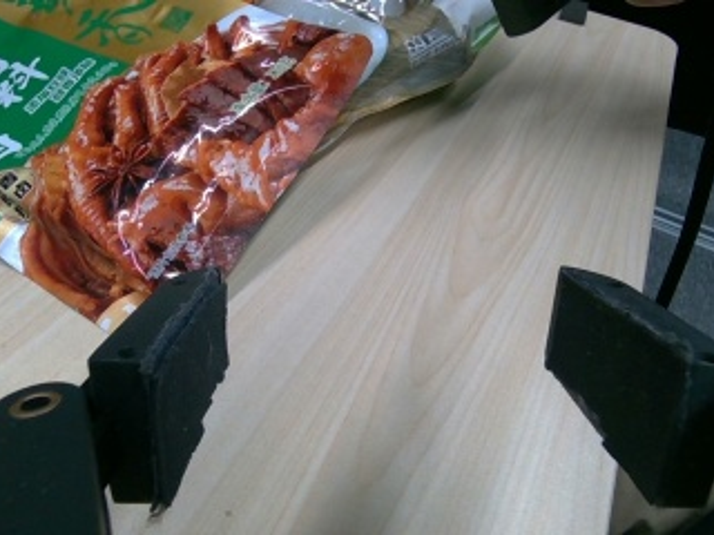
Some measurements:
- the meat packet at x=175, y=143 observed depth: 0.19 m.
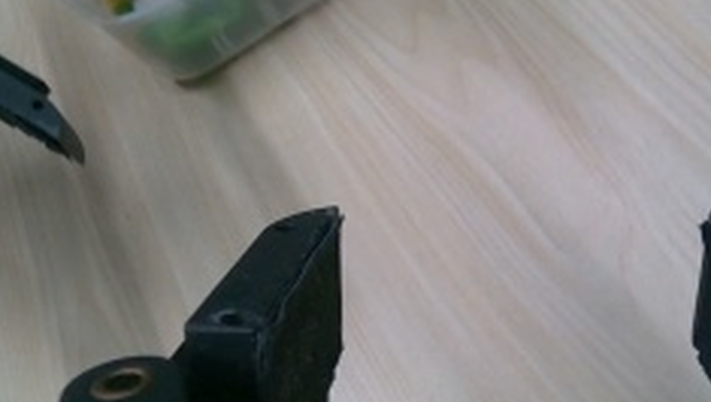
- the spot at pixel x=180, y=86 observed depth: 0.32 m.
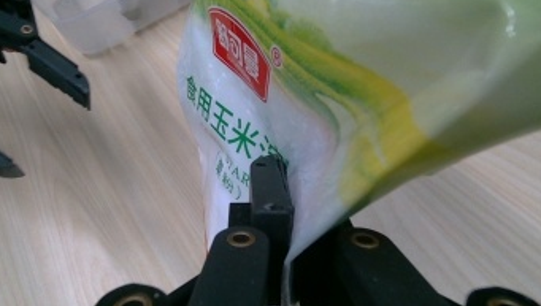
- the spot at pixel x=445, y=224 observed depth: 0.23 m.
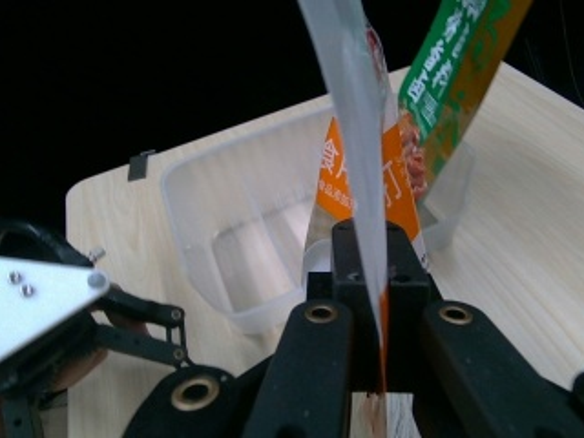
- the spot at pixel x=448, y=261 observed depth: 0.35 m.
